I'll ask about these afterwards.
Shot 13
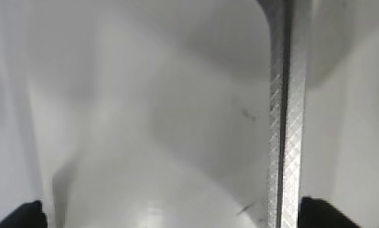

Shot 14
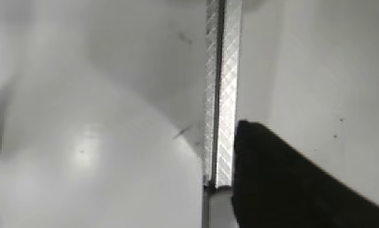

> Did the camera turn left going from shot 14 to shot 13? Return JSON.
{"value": "yes"}
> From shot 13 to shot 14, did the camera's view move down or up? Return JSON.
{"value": "down"}
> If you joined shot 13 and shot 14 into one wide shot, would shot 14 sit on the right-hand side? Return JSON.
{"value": "yes"}
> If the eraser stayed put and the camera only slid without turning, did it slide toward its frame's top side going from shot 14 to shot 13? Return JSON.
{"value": "yes"}
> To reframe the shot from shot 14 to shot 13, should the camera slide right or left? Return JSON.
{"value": "left"}
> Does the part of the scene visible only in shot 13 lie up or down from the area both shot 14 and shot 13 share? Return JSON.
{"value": "up"}
